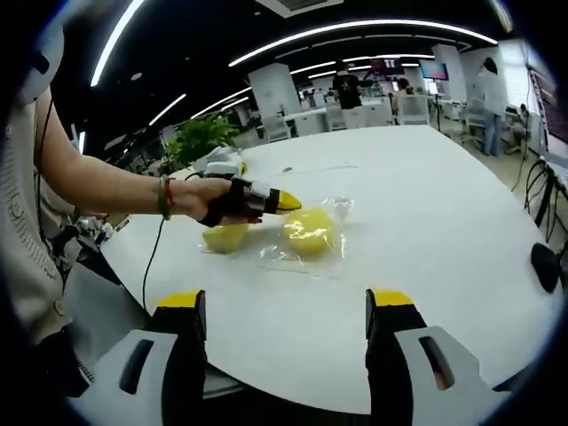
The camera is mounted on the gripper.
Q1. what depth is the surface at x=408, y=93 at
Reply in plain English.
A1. 181.9 centimeters or so.

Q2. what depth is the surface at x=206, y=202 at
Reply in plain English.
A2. 28.7 centimeters or so.

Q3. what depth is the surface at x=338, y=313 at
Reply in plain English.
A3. 19.4 centimeters or so.

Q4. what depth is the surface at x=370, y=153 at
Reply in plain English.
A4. 59.4 centimeters or so.

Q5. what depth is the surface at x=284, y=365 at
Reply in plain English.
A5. 15.4 centimeters or so.

